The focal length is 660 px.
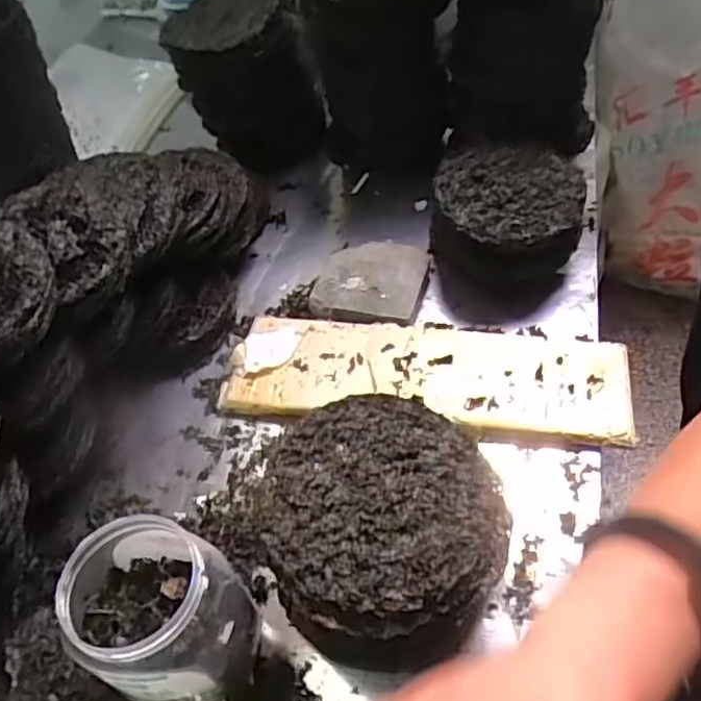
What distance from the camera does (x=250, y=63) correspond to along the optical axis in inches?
38.35

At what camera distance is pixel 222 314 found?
92.0 cm

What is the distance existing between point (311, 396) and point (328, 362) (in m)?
0.054

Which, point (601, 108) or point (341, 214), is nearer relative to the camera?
point (341, 214)

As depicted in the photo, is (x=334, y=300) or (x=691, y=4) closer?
(x=334, y=300)

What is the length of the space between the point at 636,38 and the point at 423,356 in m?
0.804

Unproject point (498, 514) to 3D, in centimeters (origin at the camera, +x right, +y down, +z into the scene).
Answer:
(13.1, 14.5, 57.7)

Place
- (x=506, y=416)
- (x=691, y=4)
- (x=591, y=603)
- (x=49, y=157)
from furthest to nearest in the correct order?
(x=691, y=4)
(x=49, y=157)
(x=506, y=416)
(x=591, y=603)

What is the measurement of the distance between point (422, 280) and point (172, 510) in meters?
0.451

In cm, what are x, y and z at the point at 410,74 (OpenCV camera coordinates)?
(8.8, -40.1, 96.0)

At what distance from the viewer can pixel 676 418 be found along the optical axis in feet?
5.014

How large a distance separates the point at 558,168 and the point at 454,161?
0.147 m

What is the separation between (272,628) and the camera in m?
0.697

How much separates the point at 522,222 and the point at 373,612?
0.547 metres

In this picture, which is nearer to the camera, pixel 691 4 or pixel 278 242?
pixel 278 242

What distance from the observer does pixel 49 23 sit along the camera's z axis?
159.7 cm

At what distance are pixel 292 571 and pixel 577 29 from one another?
3.218ft

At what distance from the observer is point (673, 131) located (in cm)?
140.3

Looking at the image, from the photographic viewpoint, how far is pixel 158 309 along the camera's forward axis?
0.855 metres

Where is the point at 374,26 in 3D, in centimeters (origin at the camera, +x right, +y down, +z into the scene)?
(3.2, -42.8, 87.5)

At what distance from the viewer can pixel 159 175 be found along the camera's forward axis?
846 millimetres

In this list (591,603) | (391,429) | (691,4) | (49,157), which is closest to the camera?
(591,603)

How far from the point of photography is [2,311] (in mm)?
607
